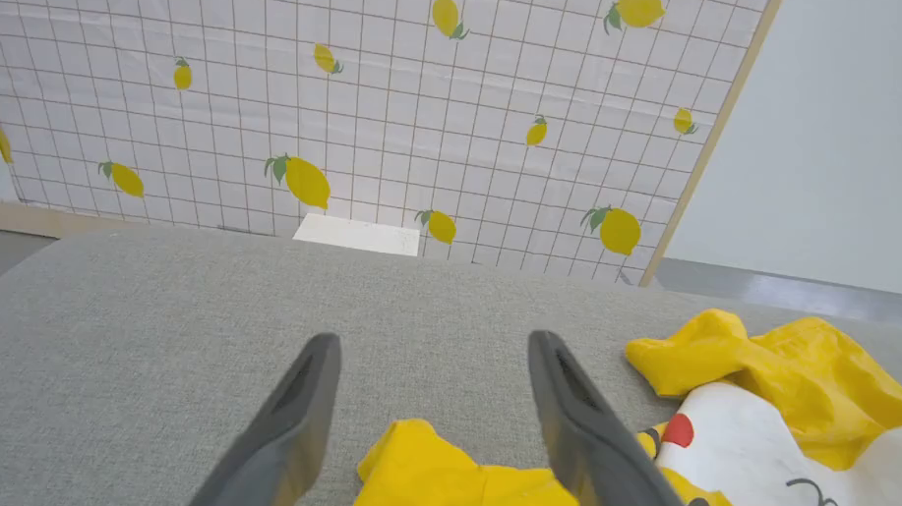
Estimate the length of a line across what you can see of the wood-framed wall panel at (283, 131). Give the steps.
Actual size ≈ 125.5 cm
Edges: (3, 131), (720, 131)
Size in the image = 720 - 3 = 717 px
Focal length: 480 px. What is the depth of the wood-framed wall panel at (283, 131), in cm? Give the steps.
Distance = focal length * actual size / size in the image = 480 * 125.5 / 717 = 84.0 cm
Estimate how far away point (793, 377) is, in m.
0.266
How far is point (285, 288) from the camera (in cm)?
35.5
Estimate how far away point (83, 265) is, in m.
0.359
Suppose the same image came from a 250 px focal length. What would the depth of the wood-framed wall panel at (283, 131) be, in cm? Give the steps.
Distance = focal length * actual size / size in the image = 250 * 125.5 / 717 = 43.8 cm
